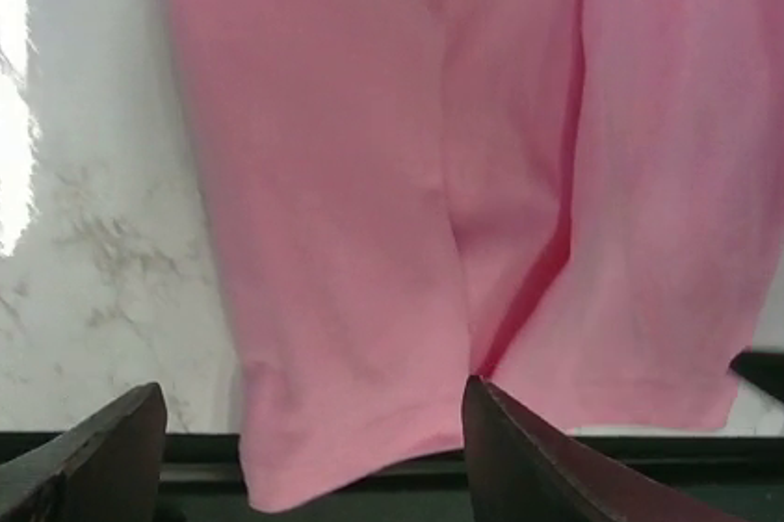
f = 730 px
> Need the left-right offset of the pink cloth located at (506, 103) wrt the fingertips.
7.0 cm right
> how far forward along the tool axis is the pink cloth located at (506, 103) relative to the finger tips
14.3 cm
